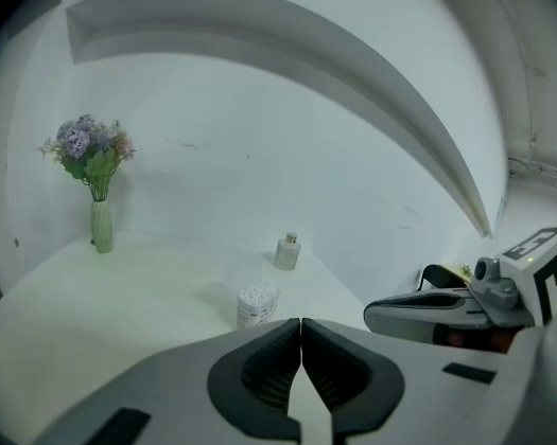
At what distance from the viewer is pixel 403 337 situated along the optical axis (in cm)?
8.6

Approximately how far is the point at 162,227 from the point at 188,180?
169mm

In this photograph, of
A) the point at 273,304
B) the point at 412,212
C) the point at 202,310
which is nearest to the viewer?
the point at 273,304

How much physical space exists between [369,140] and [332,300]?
622 millimetres

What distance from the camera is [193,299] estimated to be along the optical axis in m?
0.27

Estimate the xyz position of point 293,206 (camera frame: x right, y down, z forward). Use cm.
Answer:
(5.1, -5.8, 56.0)

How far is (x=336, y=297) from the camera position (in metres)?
0.36

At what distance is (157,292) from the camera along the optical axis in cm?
25.6

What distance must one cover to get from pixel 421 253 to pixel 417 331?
126.3 cm

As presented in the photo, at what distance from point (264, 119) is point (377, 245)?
75.2 centimetres

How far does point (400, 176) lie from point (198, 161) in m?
0.85

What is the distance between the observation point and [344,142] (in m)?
0.54

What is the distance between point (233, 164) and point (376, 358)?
1.712ft

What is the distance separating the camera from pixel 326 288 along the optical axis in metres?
0.39

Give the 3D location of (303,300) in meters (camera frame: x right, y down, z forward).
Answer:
(0.055, 0.176, 0.332)

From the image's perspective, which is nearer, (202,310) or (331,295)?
(202,310)

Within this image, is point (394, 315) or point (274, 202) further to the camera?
point (274, 202)

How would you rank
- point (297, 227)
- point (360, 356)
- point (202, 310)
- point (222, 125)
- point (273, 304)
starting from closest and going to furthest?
1. point (360, 356)
2. point (273, 304)
3. point (202, 310)
4. point (222, 125)
5. point (297, 227)

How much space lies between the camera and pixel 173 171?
0.44m

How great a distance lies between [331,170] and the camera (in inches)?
22.01

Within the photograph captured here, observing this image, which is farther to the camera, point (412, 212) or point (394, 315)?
point (412, 212)

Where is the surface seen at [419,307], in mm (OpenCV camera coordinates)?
(115, 68, 91)

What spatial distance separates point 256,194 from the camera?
0.52 meters
